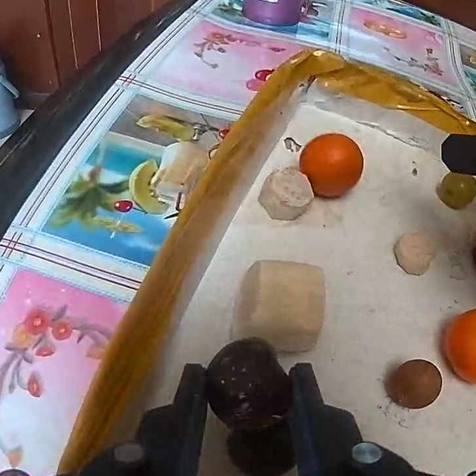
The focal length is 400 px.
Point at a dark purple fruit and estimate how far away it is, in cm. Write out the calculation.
Pixel: (249, 386)
Endpoints: (225, 346), (268, 426)
Apparent size = sqrt((268 - 225)**2 + (426 - 346)**2) = 91 px
Real size ~ 2.7 cm
Distance from the camera = focal length * real size / apparent size = 400 * 2.7 / 91 = 11.9 cm
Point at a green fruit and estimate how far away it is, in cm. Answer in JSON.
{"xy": [456, 189], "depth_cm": 22.1}
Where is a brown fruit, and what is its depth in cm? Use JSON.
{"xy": [412, 386], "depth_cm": 14.9}
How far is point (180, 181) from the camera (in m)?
0.216
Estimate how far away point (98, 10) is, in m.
1.104
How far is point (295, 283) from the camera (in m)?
0.150
